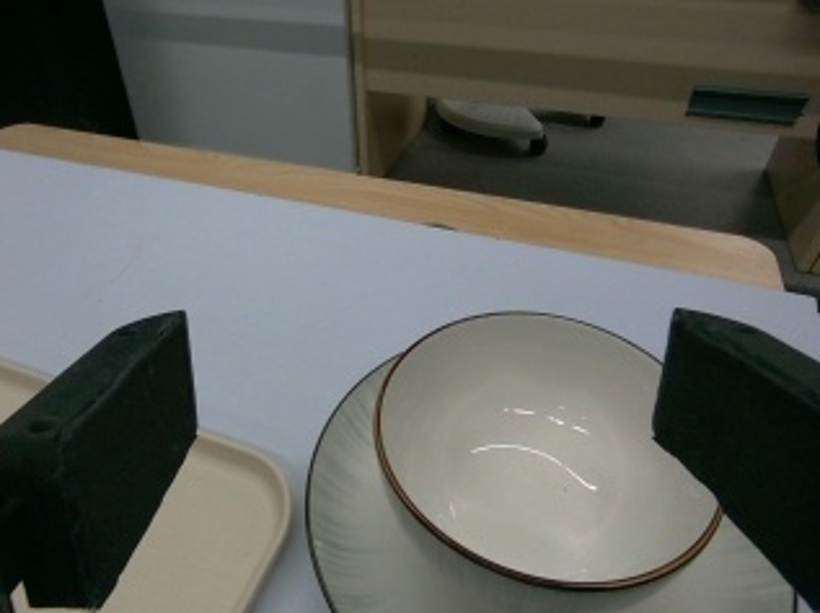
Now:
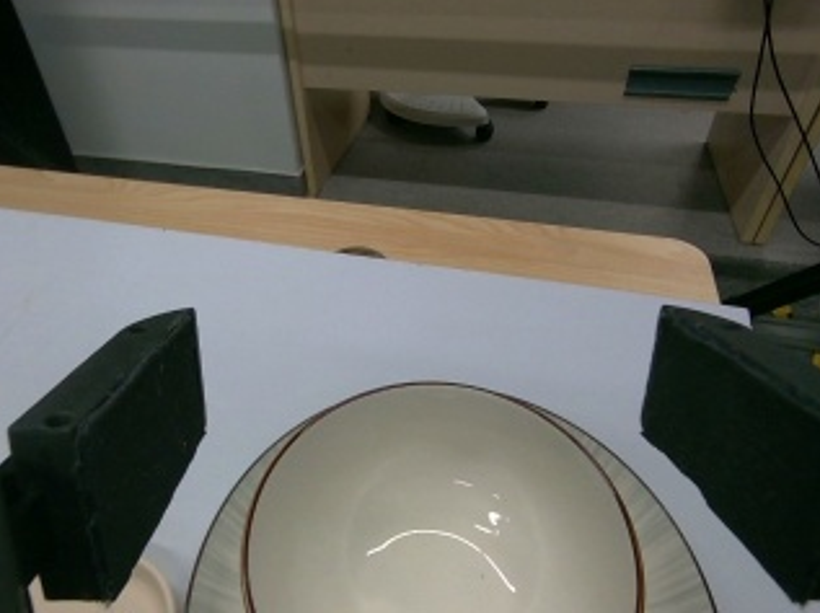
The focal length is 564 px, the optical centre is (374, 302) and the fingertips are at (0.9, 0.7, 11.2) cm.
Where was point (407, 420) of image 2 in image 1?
[504, 345]
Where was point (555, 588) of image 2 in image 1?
[633, 500]
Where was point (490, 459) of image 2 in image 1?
[577, 386]
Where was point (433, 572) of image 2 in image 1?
[520, 482]
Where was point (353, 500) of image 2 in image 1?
[452, 414]
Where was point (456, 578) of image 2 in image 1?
[541, 488]
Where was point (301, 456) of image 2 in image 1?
[413, 368]
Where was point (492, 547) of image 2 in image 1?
[575, 464]
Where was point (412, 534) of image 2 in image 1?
[502, 447]
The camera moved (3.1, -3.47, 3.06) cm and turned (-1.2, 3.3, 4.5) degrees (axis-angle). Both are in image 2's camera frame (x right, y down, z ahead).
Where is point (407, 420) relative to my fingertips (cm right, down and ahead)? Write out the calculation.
Match in image 1: (504, 345)
Lens distortion: small
With the camera's turn undone = (504, 345) rotated by (1.2, -3.3, -4.5) degrees = (473, 324)
Shift in y = 324 - 420 = -96 px
Pixels from centre = 324 - 302 = 22 px
Depth = (focal length × move down - pixels from centre × move ahead) / shift = (564 × (-3.47) - 22 × 3.06) / (-96) = (-1957.08 - 67.32) / (-96) = -2024.4 / (-96) = 21.1 cm
Right of the camera = (x - centre x) × depth / focal length = (407 - 374) × 21.1 / 564 = 1.2 cm
Down from the camera = (y - centre y) × depth / focal length = (420 - 302) × 21.1 / 564 = 4.4 cm
From the fingertips = (right, down, depth) - fingertips = (1.2, 4.4, 21.1) - (0.9, 0.7, 11.2) = (0.3, 3.7, 9.9) cm
Between the fingers? no
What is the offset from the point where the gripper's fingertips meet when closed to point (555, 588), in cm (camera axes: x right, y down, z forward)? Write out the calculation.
Match in image 1: (633, 500)
Lens distortion: small
With the camera's turn undone = (633, 500) rotated by (1.2, -3.3, -4.5) degrees = (607, 463)
Shift in y = 463 - 588 = -125 px
Pixels from centre = 463 - 302 = 161 px
Depth = (focal length × move down - pixels from centre × move ahead) / shift = (564 × (-3.47) - 161 × 3.06) / (-125) = (-1957.08 - 492.66) / (-125) = -2449.74 / (-125) = 19.6 cm
Right of the camera = (x - centre x) × depth / focal length = (555 - 374) × 19.6 / 564 = 6.3 cm
Down from the camera = (y - centre y) × depth / focal length = (588 - 302) × 19.6 / 564 = 9.9 cm
From the fingertips = (right, down, depth) - fingertips = (6.3, 9.9, 19.6) - (0.9, 0.7, 11.2) = (5.4, 9.2, 8.4) cm
Between the fingers? no
